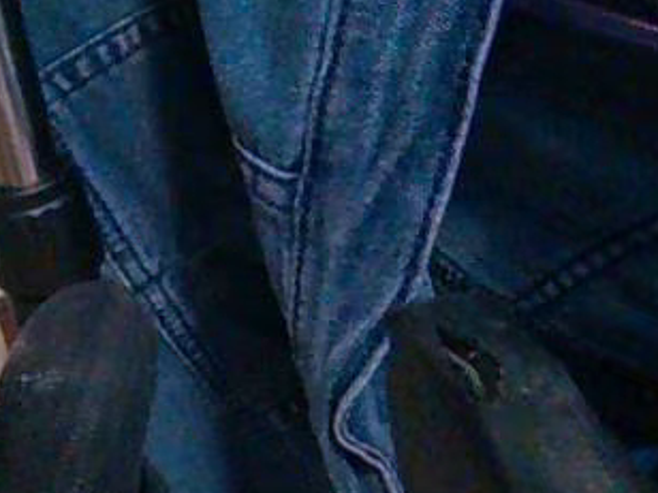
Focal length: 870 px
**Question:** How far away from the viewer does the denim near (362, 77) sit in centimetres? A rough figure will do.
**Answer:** approx. 17 cm

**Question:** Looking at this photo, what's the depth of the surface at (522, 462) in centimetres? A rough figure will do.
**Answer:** approx. 7 cm

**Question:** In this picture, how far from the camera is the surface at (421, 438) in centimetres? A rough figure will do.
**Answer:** approx. 9 cm

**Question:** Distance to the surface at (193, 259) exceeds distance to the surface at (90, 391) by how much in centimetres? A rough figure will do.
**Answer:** approx. 18 cm

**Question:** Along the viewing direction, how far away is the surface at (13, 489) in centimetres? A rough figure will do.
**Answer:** approx. 6 cm

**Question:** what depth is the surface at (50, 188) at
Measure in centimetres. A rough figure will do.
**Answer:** approx. 22 cm

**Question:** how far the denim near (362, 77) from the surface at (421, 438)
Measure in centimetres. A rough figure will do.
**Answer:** approx. 9 cm

